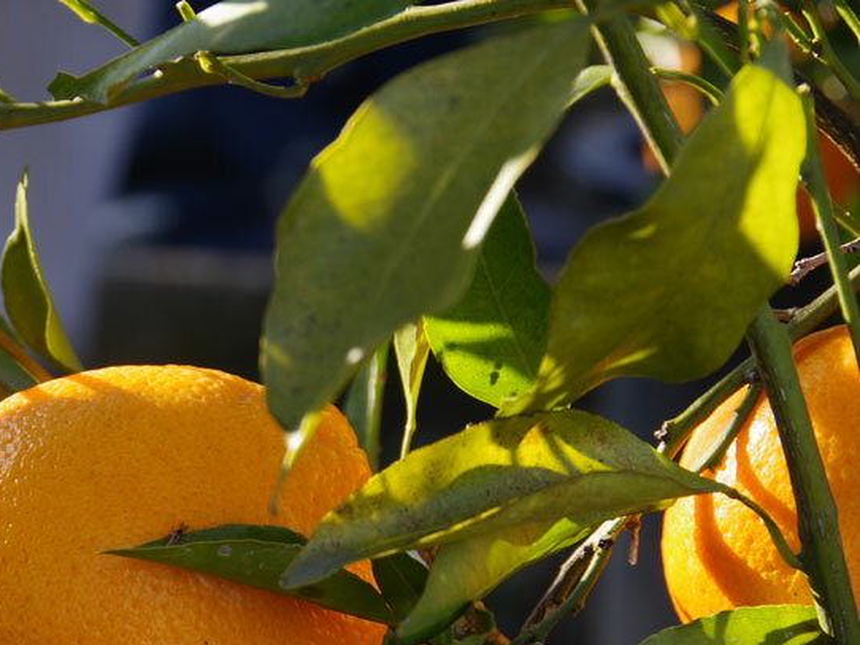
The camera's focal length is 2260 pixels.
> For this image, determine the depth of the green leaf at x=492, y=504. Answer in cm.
About 35.3 centimeters
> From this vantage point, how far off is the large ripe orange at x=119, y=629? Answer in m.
About 0.393 meters
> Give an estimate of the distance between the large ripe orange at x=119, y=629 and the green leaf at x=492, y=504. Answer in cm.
About 7.7 centimeters
